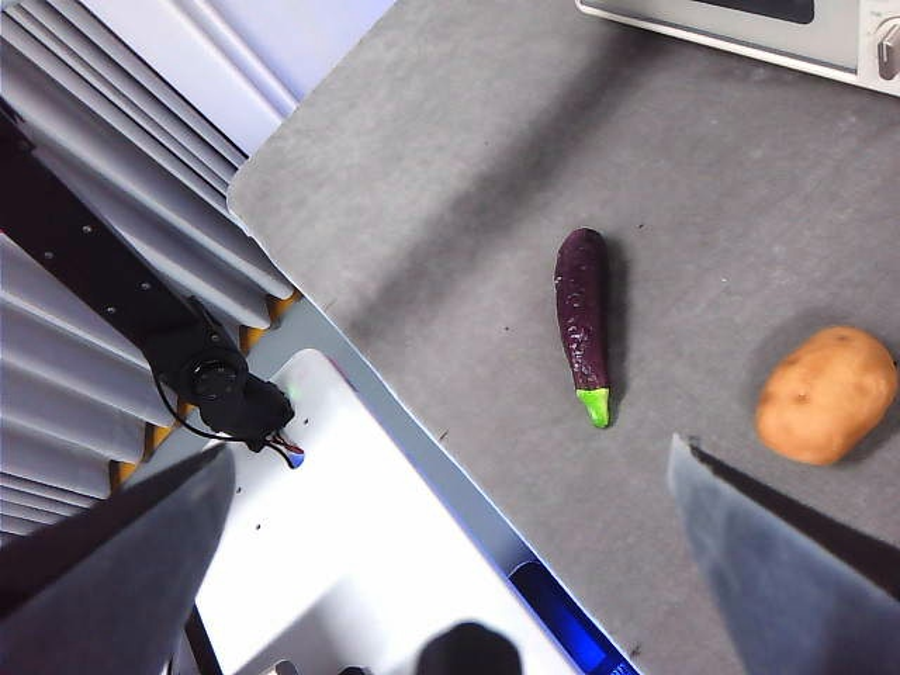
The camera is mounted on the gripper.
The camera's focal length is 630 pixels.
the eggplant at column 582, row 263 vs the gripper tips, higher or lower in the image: higher
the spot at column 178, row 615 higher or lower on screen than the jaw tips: lower
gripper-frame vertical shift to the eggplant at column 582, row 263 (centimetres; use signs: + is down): 6
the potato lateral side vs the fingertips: right
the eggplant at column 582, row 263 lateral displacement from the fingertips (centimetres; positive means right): 10
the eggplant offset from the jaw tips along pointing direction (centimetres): 38
